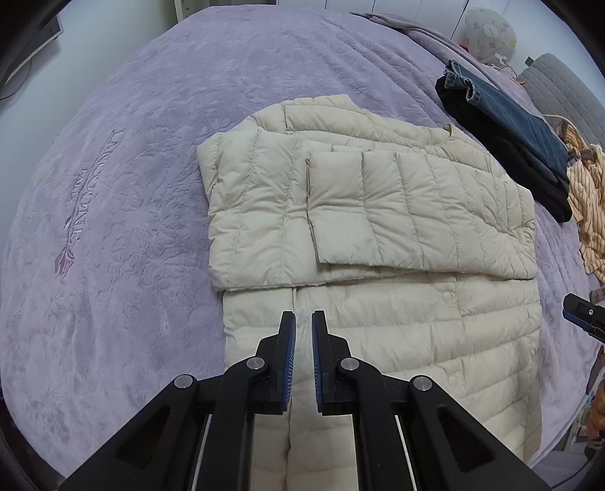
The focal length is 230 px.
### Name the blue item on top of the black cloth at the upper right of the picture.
folded denim garment

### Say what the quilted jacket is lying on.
a purple bedspread

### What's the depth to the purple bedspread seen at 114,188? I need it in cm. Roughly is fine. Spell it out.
twenty-one centimetres

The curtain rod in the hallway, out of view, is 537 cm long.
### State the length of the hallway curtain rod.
The hallway curtain rod is 537 cm long.

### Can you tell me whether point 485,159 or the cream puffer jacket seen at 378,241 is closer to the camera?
the cream puffer jacket seen at 378,241

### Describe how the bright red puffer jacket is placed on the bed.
The puffer jacket is cream rather than red, and it lies partly folded on the bed.

